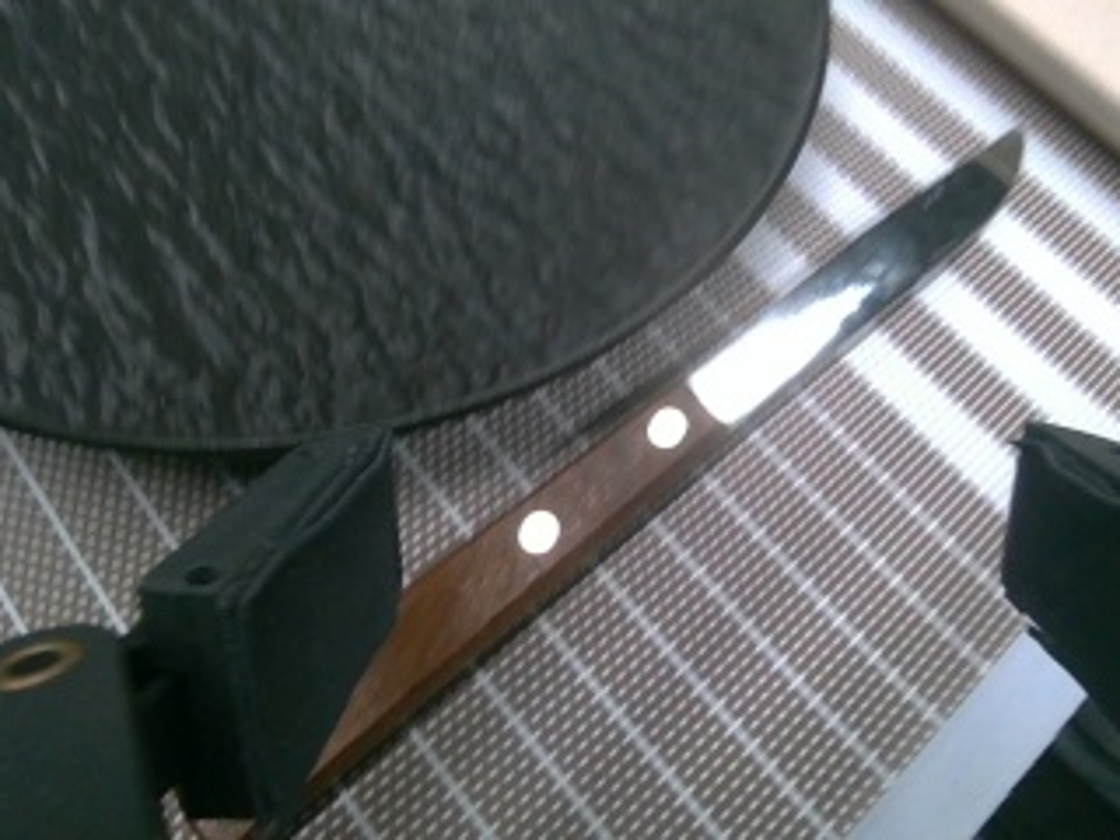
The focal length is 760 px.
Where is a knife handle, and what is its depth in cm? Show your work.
Pixel: (481, 589)
Edges: (466, 547), (524, 617)
Size in pixels = sqrt((524 - 466)^2 + (617 - 547)^2) = 91 px
True size ≈ 1.5 cm
Distance = focal length * true size / size in pixels = 760 * 1.5 / 91 = 12.5 cm
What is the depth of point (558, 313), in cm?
12.8
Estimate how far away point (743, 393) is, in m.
0.145
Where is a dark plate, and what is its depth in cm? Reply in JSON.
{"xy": [278, 218], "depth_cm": 13.9}
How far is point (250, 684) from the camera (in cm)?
6.1
